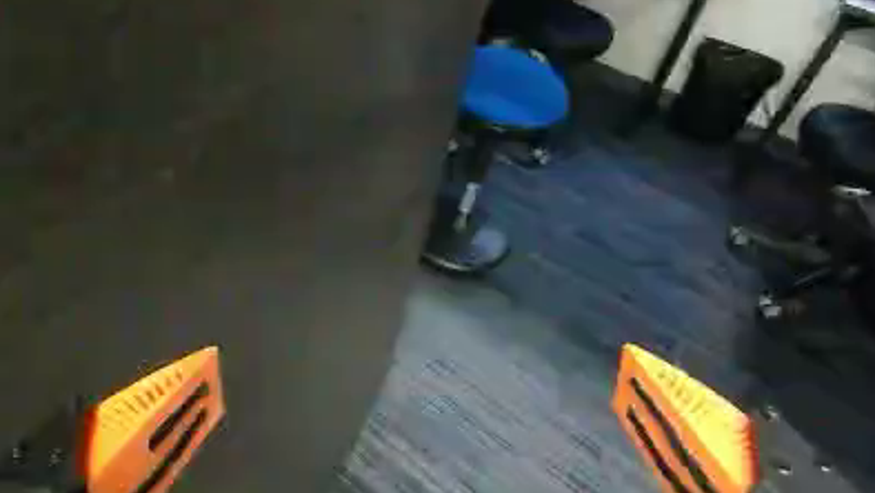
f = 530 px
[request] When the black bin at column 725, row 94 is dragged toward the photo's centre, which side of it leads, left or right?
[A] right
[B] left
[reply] [B] left
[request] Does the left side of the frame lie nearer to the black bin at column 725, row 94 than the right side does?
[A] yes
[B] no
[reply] [B] no
